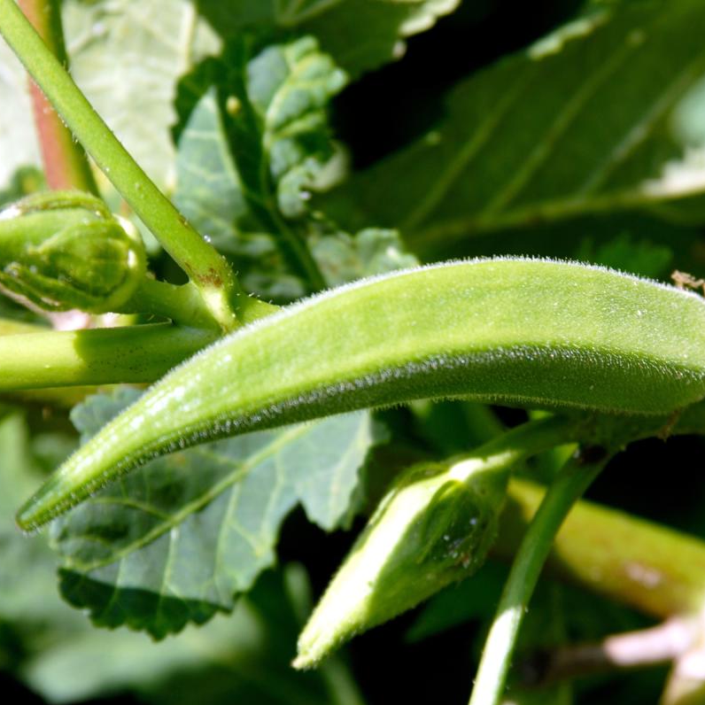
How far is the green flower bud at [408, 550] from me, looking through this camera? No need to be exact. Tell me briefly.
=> It's roughly 0.18 m from the lens.
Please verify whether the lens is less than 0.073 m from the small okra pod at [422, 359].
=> No.
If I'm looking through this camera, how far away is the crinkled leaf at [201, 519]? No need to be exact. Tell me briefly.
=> 0.23 m or so.
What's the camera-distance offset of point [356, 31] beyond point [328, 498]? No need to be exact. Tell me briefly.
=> 0.04 m farther.
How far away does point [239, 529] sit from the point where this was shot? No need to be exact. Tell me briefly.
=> Approximately 0.23 m.
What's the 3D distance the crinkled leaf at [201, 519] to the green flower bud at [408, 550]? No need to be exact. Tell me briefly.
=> Roughly 0.06 m in a straight line.
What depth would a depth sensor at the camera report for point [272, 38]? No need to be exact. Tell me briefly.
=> 0.24 m, roughly.
